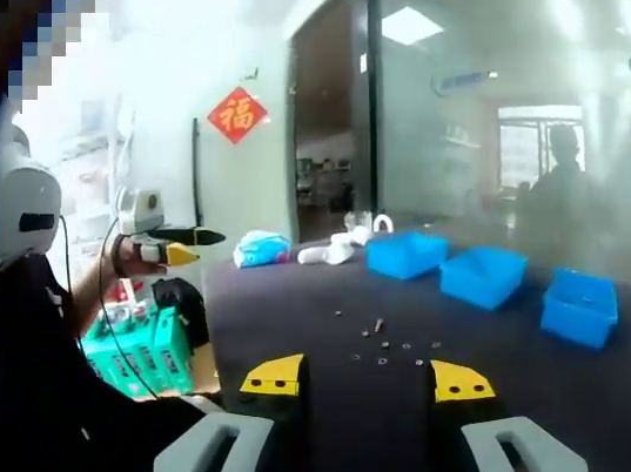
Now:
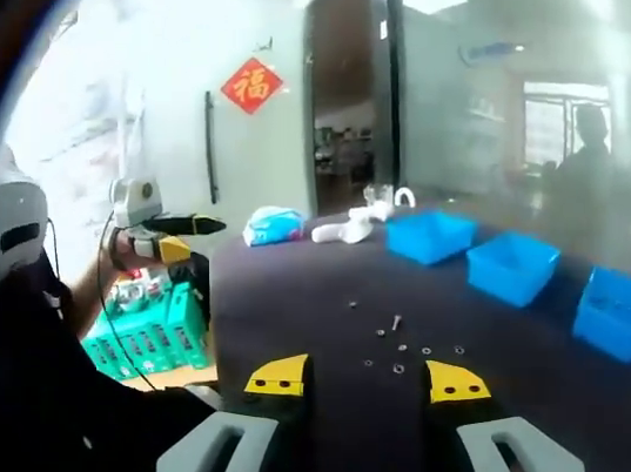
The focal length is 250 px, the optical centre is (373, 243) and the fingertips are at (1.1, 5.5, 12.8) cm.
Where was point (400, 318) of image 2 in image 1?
[382, 321]
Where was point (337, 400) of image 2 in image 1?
[334, 404]
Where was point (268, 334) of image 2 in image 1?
[262, 344]
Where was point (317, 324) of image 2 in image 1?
[308, 332]
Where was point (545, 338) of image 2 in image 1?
[516, 333]
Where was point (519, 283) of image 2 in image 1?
[489, 288]
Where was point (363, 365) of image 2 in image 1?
[351, 359]
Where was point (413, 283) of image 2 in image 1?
[392, 296]
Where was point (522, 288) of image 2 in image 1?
[491, 292]
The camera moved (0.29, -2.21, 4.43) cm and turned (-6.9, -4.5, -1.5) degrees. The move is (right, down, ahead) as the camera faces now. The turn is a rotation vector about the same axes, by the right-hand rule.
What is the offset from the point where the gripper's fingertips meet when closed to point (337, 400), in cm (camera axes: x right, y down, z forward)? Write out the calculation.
In image 1: (334, 404)
Lens distortion: too large to triangulate
Depth by eye ≈ 19.2 cm
Right of the camera ≈ -3.2 cm
Down from the camera ≈ 14.3 cm
From the fingertips = (right, down, depth) - fingertips = (-3.2, 14.3, 19.2) - (1.1, 5.5, 12.8) = (-4.3, 8.8, 6.4) cm
Between the fingers? no
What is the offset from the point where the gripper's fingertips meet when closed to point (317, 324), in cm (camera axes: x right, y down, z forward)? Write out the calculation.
In image 1: (308, 332)
Lens distortion: small
Without the rotation = (308, 332) rotated by (6.9, 4.5, 1.5) degrees = (329, 297)
Shift in y = 297 - 324 = -27 px
Pixels from centre = 297 - 243 = 54 px
Depth = (focal length · move down - pixels from centre · move ahead) / shift = (250 · (-2.21) - 54 · 4.43) / (-27) = (-552.5 - 239.22) / (-27) = -791.72 / (-27) = 29.3 cm
Right of the camera ≈ -6.9 cm
Down from the camera ≈ 10.1 cm
From the fingertips = (right, down, depth) - fingertips = (-6.9, 10.1, 29.3) - (1.1, 5.5, 12.8) = (-8.0, 4.6, 16.5) cm
Between the fingers? no
